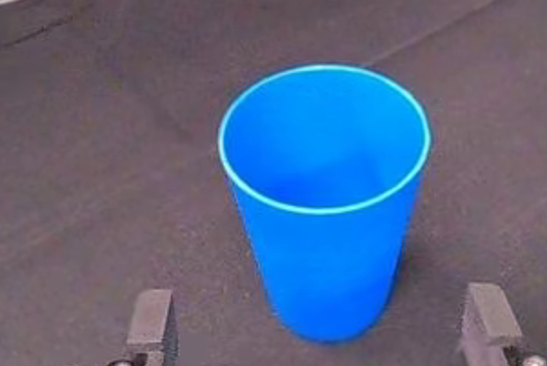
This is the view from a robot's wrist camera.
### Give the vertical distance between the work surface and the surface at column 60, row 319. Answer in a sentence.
Measured up from the work surface, the surface at column 60, row 319 is at 0mm.

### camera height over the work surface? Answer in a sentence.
The camera is 234mm above the work surface.

